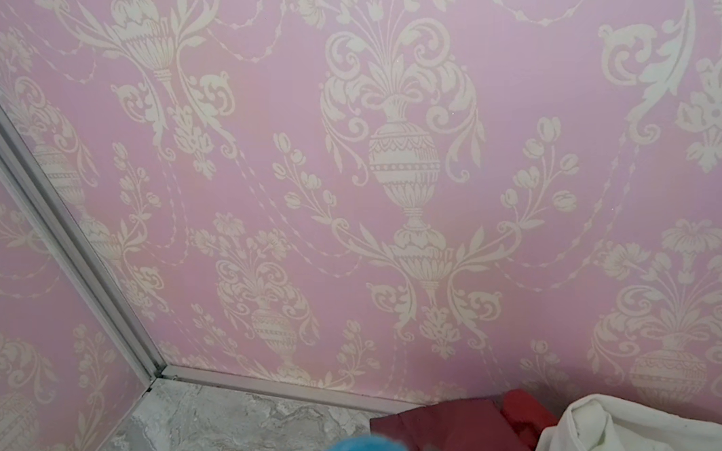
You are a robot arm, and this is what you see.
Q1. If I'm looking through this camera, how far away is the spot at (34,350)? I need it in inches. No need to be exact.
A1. 30 inches or so.

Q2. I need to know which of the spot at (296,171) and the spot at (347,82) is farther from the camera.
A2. The spot at (296,171) is further away.

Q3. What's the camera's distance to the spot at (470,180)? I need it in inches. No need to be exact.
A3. Maybe 18 inches.

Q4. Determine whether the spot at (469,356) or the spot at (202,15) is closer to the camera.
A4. The nearer one is the spot at (202,15).

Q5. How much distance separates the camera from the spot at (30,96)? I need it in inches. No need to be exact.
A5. I'd estimate 26 inches.

